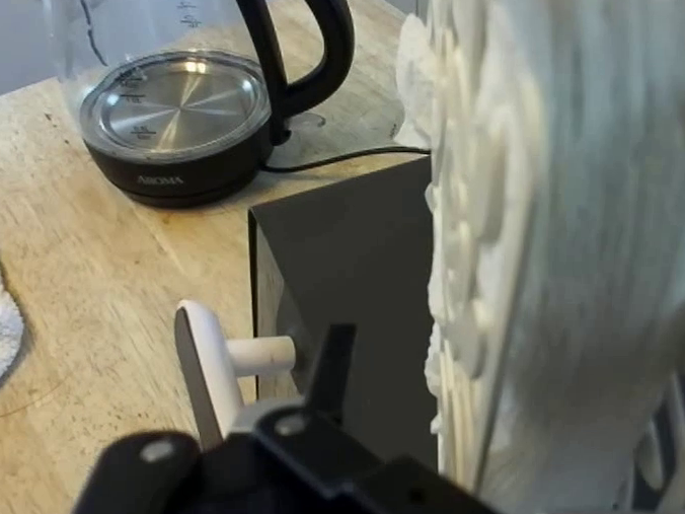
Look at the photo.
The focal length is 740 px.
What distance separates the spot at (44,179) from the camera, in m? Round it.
Approximately 0.63 meters.
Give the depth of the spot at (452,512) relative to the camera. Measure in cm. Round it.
About 9 centimeters.
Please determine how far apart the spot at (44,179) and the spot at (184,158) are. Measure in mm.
Around 148 millimeters, point to point.
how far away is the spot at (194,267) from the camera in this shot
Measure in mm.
Looks like 553 millimeters.
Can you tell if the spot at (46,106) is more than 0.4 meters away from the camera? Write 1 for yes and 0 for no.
1
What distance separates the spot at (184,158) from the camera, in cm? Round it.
Maybe 55 centimeters.
